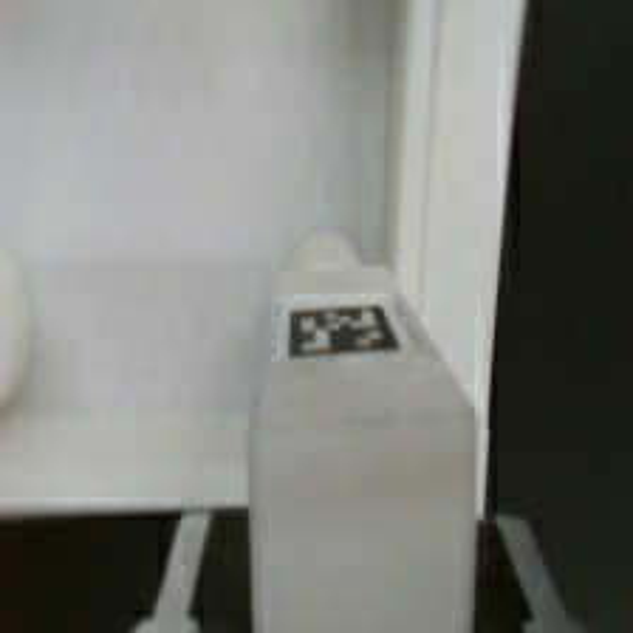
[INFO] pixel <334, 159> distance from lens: 146 millimeters.
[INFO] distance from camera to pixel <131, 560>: 169 millimeters.
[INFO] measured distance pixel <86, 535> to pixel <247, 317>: 78 millimeters.
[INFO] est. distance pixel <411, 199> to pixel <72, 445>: 123 millimeters.
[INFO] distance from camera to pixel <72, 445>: 155 millimeters.
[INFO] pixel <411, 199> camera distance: 122 millimeters.
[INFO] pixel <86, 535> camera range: 167 millimeters.
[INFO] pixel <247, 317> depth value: 154 millimeters.
